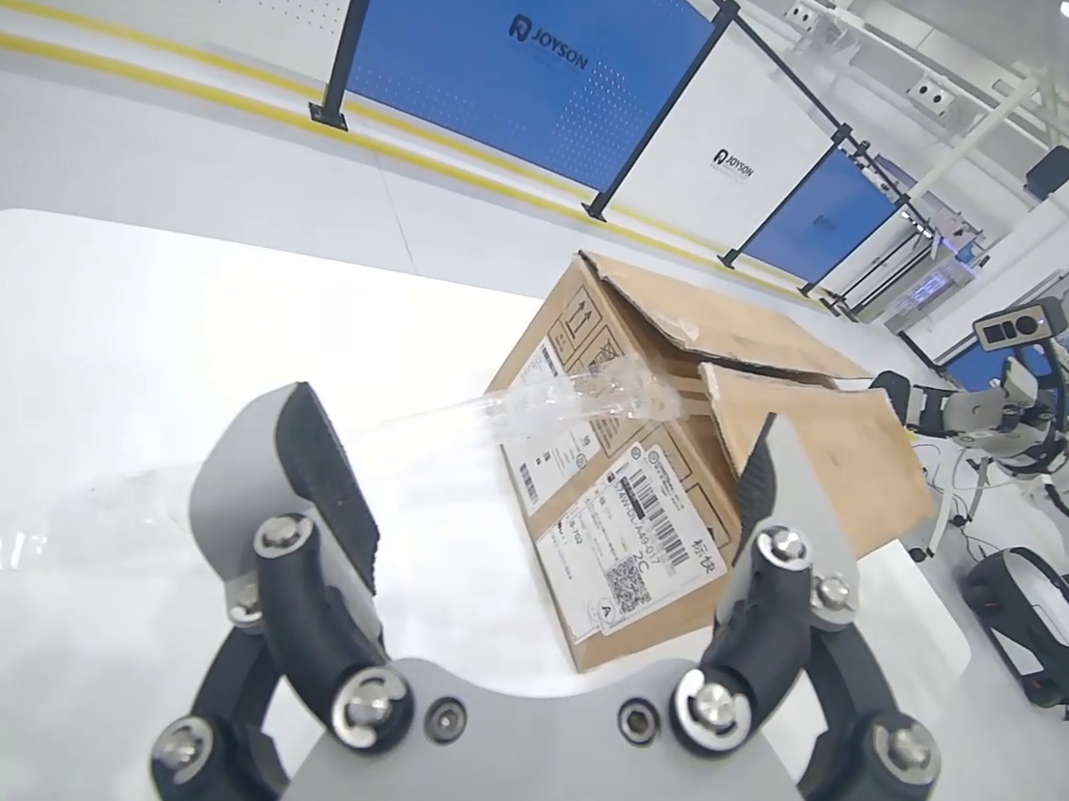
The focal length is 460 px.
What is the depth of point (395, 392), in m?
0.377
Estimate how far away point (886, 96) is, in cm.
487.6
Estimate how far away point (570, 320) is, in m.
0.322
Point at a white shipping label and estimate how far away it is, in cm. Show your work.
Location: (632, 543)
Opposite edges: (589, 490), (653, 610)
Apparent size = √((653 - 589)² + (610 - 490)²) = 136 px
Physical size ≈ 7.8 cm
Distance = focal length × physical size / apparent size = 460 × 7.8 / 136 = 26.4 cm
